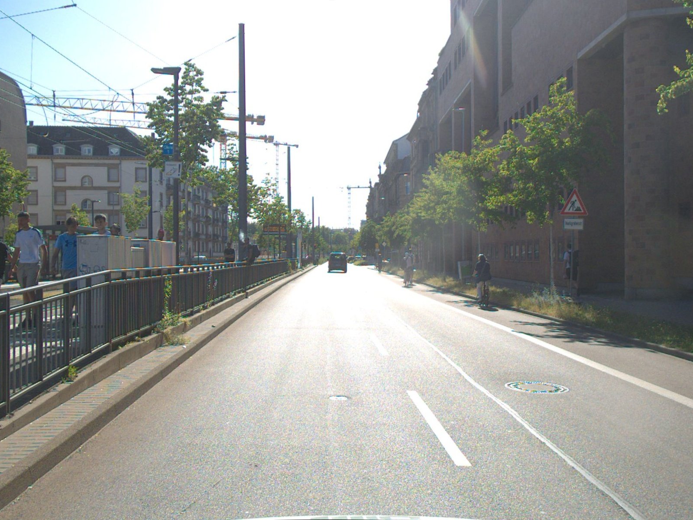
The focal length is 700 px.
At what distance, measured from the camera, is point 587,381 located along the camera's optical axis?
9358 mm

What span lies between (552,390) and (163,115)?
11902 millimetres

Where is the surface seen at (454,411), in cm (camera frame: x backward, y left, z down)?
(-717, -109, 147)

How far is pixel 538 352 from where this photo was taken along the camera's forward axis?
1189 centimetres

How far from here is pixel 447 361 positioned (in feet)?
35.8

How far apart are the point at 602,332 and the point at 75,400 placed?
1179 centimetres

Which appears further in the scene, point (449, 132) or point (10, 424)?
point (449, 132)

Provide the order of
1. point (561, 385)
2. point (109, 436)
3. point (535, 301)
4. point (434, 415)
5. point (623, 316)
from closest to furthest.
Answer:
point (109, 436), point (434, 415), point (561, 385), point (623, 316), point (535, 301)

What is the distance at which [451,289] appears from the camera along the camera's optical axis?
33.4 metres

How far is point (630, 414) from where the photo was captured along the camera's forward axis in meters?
7.43

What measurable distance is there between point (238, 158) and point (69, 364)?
76.0 feet

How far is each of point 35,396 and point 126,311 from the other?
2901 millimetres

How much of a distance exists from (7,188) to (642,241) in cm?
2572

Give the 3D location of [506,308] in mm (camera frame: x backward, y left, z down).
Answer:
(-22435, -5089, 1468)

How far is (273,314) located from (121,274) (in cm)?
945

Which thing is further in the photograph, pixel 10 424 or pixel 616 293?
pixel 616 293

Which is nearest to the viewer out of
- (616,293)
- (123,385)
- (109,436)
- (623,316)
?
(109,436)

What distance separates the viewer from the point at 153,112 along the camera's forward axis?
17.0 metres

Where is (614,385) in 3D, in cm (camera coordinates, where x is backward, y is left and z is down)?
(-919, -348, 155)

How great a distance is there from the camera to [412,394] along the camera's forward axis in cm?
809

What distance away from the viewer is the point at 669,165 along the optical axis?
22258mm

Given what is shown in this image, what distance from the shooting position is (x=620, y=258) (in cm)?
2661

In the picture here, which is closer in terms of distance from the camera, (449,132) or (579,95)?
(579,95)
